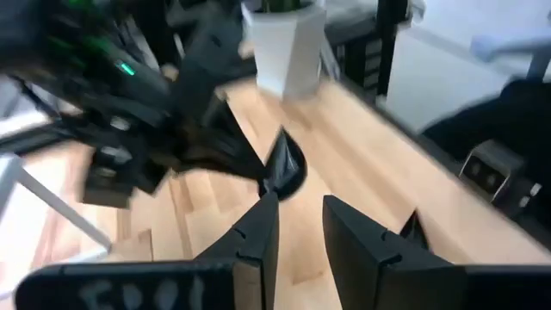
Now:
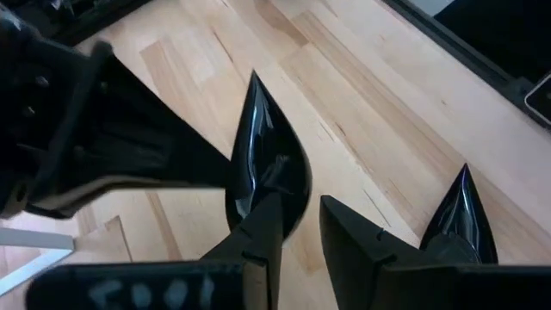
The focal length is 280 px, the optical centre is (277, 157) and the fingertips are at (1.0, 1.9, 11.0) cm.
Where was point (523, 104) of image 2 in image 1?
[461, 174]
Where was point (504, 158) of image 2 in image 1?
[446, 209]
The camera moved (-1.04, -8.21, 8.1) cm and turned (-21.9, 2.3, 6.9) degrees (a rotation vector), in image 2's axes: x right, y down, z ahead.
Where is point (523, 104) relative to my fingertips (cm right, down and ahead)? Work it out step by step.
Same point in image 1: (461, 174)
Lens distortion: small
With the camera's turn undone = (461, 174) rotated by (21.9, -2.3, -6.9) degrees = (451, 42)
Parallax in x = 451 - 523 = -72 px
Pixels from centre = 451 - 277 = 174 px
Depth = (focal length * move right - pixels from centre * move ahead) / parallax = (280 * (-1.04) - 174 * 8.1) / (-72) = (-291.2 - 1409.4) / (-72) = -1700.6 / (-72) = 23.6 cm
Right of the camera: about 21.0 cm
Down from the camera: about -4.5 cm
From the fingertips = (right, down, depth) - fingertips = (21.0, -4.5, 23.6) - (1.0, 1.9, 11.0) = (20.0, -6.4, 12.6) cm
Would closing now pinch that exact spot? no
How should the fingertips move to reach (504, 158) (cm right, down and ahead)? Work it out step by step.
Same point in image 1: (446, 209)
Lens distortion: small
With the camera's turn undone = (446, 209) rotated by (21.9, -2.3, -6.9) degrees = (432, 81)
Parallax in y = 81 - 158 = -77 px
Pixels from centre = 81 - 157 = -76 px
Depth = (focal length * move down - pixels from centre * move ahead) / parallax = (280 * (-8.21) - (-76) * 8.1) / (-77) = (-2298.8 - (-615.6)) / (-77) = -1683.2 / (-77) = 21.9 cm
Right of the camera: about 18.0 cm
Down from the camera: about 0.0 cm
From the fingertips = (right, down, depth) - fingertips = (18.0, 0.0, 21.9) - (1.0, 1.9, 11.0) = (17.0, -1.9, 10.9) cm
Would closing now pinch that exact spot? no
